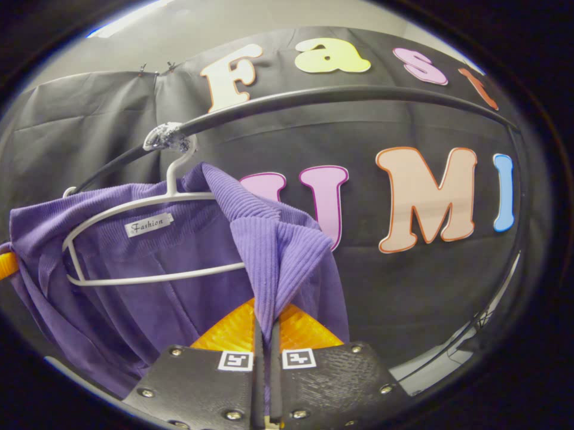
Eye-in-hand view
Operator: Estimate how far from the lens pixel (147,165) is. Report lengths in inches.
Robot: 20.1
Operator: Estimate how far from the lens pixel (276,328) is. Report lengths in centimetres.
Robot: 8.8
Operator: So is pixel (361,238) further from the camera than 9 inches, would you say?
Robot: Yes.
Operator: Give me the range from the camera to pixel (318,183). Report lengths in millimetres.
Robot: 488
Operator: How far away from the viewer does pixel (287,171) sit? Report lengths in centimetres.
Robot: 50.7
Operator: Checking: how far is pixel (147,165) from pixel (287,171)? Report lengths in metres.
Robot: 0.481
